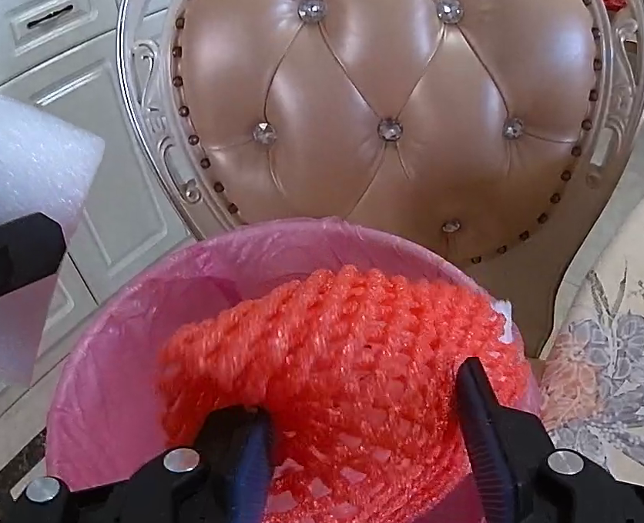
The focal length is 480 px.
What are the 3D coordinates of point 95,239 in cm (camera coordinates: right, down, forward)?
(-65.6, -6.1, 126.4)

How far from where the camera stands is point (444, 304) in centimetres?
13.3

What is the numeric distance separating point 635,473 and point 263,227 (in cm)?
25.3

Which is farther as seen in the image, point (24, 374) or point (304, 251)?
point (304, 251)

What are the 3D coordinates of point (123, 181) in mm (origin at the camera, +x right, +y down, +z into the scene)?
(-574, -225, 1271)

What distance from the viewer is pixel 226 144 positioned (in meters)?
0.473

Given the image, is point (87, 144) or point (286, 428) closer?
point (286, 428)

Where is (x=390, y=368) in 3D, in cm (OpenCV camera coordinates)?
(1.5, 2.4, 10.5)

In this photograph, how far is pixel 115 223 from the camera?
1299 millimetres

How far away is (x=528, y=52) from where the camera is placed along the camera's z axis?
0.374 metres

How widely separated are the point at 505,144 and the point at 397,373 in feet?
1.238

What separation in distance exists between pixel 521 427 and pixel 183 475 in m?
0.064

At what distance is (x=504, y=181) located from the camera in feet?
1.458

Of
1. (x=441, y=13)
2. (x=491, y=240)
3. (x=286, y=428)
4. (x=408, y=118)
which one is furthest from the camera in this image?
(x=491, y=240)

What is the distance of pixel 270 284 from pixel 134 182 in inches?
45.33

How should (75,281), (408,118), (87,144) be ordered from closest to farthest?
(87,144) < (408,118) < (75,281)

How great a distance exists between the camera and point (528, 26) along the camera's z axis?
0.364 m

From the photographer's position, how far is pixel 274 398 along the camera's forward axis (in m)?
0.098

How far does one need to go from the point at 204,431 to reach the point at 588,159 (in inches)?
18.62

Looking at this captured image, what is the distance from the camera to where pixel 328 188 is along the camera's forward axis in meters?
0.468

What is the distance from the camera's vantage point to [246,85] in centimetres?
42.9

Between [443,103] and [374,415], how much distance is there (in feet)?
1.194

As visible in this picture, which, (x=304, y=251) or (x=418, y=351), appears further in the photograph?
(x=304, y=251)
